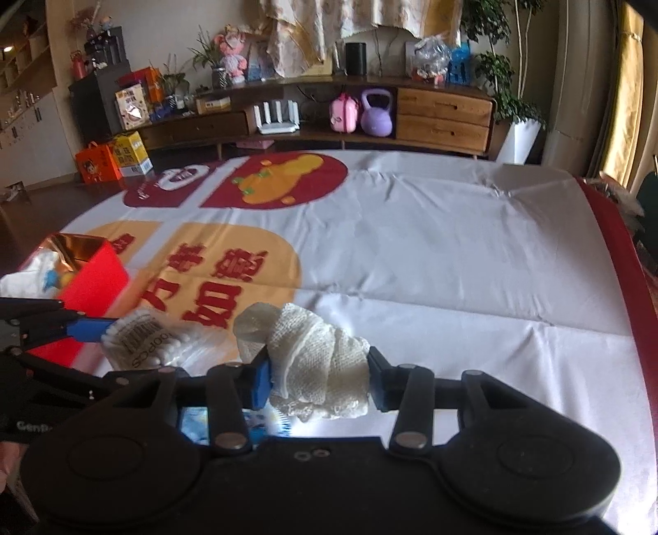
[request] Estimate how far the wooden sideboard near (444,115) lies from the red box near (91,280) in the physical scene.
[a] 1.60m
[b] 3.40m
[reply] [a] 1.60m
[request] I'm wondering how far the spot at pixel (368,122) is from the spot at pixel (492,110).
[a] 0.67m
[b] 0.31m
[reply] [a] 0.67m
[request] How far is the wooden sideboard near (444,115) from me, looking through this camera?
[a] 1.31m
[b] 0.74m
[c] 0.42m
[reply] [a] 1.31m
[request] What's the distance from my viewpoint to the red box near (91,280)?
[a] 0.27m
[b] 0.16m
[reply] [a] 0.27m
